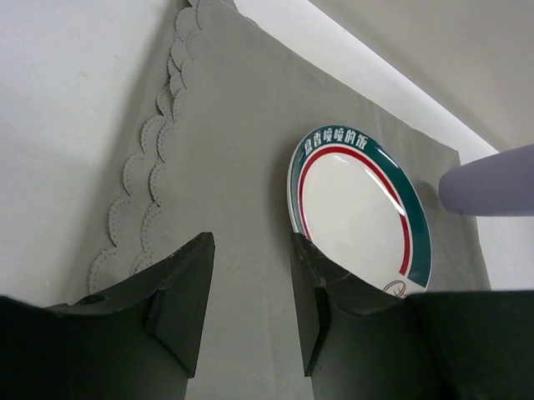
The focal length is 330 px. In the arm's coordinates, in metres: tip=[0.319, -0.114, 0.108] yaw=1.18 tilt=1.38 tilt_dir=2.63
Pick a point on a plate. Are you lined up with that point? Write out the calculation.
Plate: pixel (359, 208)
Spot straight below the gripper: (185, 281)
Error right in the image ≈ 0.176 m
Error up in the image ≈ 0.096 m
Image right, in the arm's axes = (cos(yaw), sin(yaw)) = (cos(1.18), sin(1.18)) = (0.381, 0.925)
Image up, in the arm's axes = (-sin(yaw), cos(yaw)) = (-0.925, 0.381)
Move = error right · image right + error up · image up = 0.176 · (0.381, 0.925) + 0.096 · (-0.925, 0.381) = (-0.022, 0.199) m
Goal = tip + move = (0.319, -0.114) + (-0.022, 0.199) = (0.297, 0.085) m
Length of the move = √((-0.022)² + 0.199²) = 0.200 m
Lined up (within 0.02 m)? 0.200 ≥ 0.02, so no
